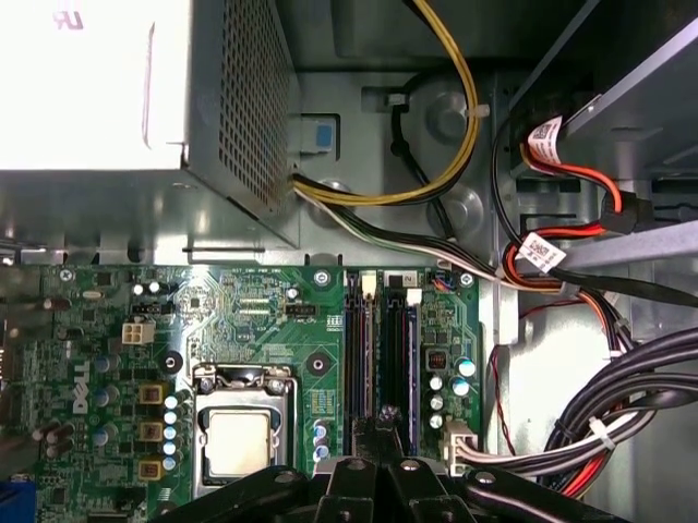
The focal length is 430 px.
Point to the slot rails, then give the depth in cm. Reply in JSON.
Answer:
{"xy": [385, 348], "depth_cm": 21.1}

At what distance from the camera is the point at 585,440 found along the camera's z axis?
0.160 m

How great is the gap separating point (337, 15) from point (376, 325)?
0.141 m

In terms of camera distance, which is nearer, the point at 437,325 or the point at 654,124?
the point at 654,124

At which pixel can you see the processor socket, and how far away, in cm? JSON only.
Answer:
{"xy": [242, 437], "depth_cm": 21.1}

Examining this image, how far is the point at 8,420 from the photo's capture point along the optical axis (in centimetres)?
21.8

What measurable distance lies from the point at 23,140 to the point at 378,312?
0.159m

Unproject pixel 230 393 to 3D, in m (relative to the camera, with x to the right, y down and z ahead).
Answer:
(-0.058, 0.063, 0.212)

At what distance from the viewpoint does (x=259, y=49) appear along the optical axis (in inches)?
5.47

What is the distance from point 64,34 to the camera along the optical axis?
0.082m

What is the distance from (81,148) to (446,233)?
179 mm

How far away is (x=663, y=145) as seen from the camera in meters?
0.172

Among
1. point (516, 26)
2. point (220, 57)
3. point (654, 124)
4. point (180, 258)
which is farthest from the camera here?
point (180, 258)

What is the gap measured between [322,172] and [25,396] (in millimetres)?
193

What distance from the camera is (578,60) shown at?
15.5cm

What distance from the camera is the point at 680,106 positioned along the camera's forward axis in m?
0.137

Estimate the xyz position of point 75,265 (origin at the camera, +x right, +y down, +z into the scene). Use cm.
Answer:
(-14.3, -0.1, 22.3)

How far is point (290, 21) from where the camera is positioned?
0.189m

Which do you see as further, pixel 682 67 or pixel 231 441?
pixel 231 441
